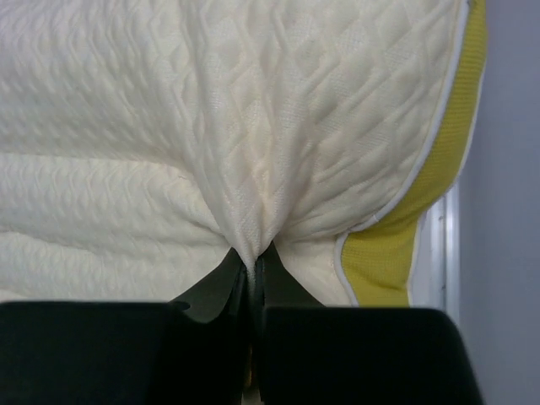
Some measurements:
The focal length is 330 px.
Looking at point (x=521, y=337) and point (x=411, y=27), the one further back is point (x=521, y=337).
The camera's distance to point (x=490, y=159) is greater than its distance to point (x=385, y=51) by 27.7 centimetres.
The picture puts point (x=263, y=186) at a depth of 11.8 centimetres.
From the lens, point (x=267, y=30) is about 11.9 centimetres away.
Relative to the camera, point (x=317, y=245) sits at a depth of 14.8 centimetres.
